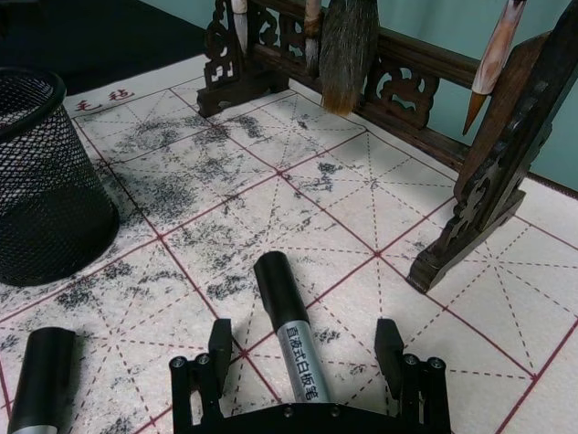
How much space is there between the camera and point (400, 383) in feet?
0.44

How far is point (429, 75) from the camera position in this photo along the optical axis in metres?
0.20

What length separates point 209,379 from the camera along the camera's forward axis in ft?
0.43

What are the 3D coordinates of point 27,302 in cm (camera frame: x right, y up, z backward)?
(-15.2, -5.0, -20.6)

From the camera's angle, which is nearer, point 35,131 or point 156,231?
point 35,131

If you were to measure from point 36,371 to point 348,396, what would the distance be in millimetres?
144

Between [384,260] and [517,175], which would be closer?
[517,175]

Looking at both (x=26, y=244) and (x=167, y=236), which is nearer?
(x=26, y=244)

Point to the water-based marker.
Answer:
(291, 321)

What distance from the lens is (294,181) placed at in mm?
279

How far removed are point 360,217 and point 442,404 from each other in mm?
144

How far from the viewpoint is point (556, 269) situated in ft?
0.71

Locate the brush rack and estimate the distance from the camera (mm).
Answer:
(481, 193), 180 mm

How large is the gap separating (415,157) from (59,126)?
25.2cm

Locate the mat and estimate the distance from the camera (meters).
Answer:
(381,189), 0.271 meters

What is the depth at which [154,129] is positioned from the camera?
33.6cm

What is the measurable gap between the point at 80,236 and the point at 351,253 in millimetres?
166

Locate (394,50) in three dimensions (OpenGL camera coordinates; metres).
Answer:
(0.061, 0.096, -0.206)

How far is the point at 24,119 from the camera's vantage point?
0.16m

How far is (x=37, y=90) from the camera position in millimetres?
210
